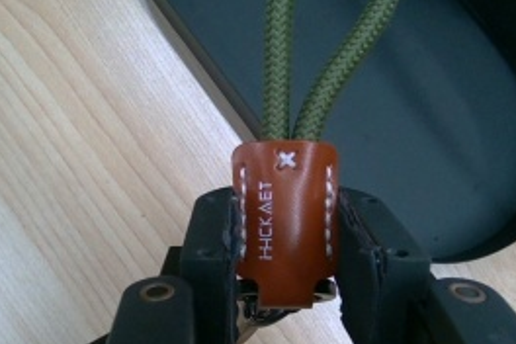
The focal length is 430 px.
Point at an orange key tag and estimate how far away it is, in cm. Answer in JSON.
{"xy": [286, 174], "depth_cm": 9.2}
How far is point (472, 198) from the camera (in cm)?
23.4
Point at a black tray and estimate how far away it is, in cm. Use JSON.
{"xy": [456, 131], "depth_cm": 23.9}
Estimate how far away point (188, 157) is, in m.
0.231
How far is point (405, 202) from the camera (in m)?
0.232
